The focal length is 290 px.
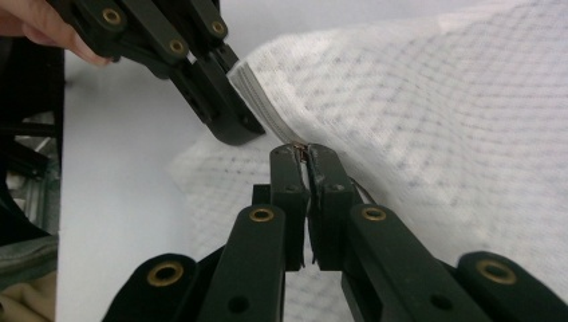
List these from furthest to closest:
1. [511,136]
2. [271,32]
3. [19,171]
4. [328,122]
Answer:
[19,171] > [271,32] > [511,136] > [328,122]

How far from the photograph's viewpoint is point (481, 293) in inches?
1.99

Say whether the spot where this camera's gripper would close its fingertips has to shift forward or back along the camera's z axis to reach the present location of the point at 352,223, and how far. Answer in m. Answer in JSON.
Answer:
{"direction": "back", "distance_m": 0.043}

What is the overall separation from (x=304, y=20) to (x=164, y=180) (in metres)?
0.150

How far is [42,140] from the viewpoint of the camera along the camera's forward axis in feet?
4.287

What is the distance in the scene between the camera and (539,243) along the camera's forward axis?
0.110 meters

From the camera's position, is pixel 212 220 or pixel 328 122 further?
pixel 212 220

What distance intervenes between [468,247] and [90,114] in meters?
0.260

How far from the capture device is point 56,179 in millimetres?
1181

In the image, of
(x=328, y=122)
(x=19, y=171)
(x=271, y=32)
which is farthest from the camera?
(x=19, y=171)

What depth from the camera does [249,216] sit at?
0.231ft

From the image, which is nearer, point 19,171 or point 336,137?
point 336,137

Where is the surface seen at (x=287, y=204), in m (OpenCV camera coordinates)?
(0.001, 0.011, 0.076)

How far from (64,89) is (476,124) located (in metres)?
0.308

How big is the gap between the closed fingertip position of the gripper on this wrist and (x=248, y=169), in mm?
56

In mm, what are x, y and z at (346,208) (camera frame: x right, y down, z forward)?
(16, 12, 75)

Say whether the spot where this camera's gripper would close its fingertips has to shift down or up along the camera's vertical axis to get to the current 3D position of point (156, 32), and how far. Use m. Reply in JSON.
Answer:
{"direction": "up", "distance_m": 0.057}

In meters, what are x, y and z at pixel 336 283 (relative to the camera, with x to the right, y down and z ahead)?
(0.023, 0.052, 0.125)

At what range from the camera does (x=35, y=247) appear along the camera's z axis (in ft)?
0.954

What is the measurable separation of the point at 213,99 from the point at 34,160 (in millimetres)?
1473

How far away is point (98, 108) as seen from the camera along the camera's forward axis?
0.229 metres

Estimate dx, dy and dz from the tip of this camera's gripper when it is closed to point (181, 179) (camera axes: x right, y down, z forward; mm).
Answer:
(-70, 2, 63)

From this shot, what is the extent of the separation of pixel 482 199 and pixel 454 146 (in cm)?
2.5

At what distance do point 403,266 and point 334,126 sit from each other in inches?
2.38

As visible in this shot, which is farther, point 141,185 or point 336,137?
point 141,185

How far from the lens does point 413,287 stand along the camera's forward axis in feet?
0.156

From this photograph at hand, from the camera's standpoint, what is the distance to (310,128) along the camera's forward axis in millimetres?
101
